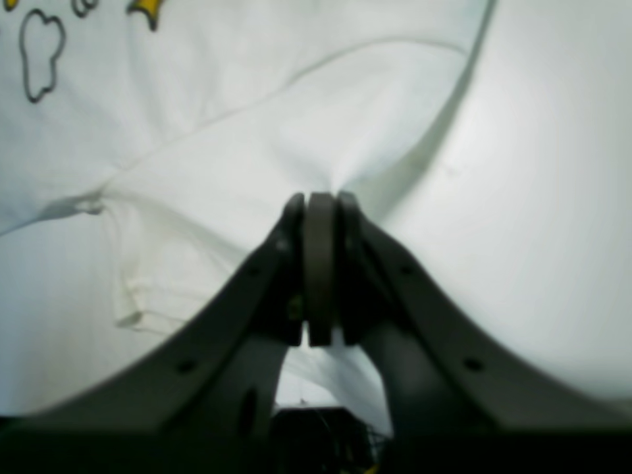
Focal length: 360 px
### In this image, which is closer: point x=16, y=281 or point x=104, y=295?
point x=104, y=295

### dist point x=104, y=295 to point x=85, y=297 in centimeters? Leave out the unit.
1.8

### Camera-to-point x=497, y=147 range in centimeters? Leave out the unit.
13.6

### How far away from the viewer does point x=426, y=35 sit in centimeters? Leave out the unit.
14.2

